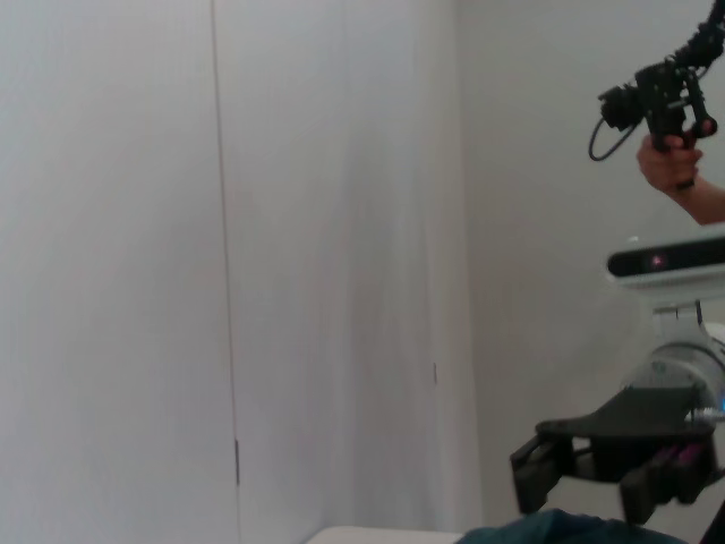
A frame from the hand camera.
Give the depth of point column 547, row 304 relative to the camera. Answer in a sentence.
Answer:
I'd say 165.9 cm.
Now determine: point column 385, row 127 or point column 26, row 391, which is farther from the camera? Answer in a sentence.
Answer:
Point column 385, row 127 is deeper.
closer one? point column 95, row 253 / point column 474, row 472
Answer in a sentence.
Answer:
The nearer one is point column 95, row 253.
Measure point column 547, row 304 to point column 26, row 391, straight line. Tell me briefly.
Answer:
Somewhere around 138.3 cm.
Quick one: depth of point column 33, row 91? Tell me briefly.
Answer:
Looks like 47.2 cm.
